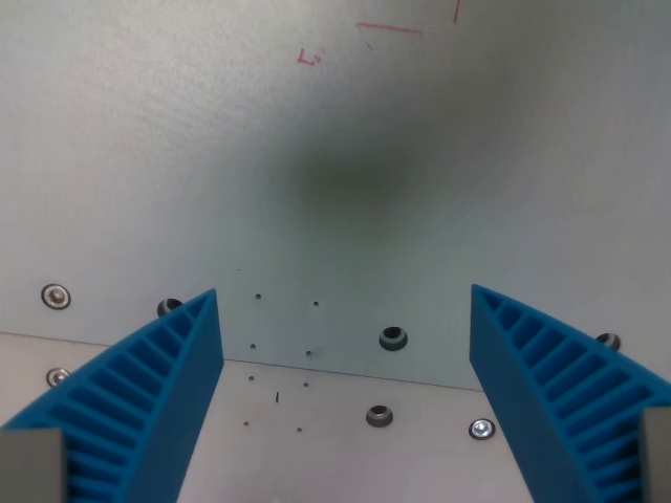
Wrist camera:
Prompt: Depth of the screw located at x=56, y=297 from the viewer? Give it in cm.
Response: 40.1 cm.

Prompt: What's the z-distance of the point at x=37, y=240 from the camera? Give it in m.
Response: 0.385 m.

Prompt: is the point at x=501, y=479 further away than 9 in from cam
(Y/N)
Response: Y.

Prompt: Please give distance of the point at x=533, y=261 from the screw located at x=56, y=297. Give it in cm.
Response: 29.7 cm.

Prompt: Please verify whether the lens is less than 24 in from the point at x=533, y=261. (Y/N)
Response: Y.

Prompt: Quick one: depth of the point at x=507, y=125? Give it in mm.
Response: 355 mm.

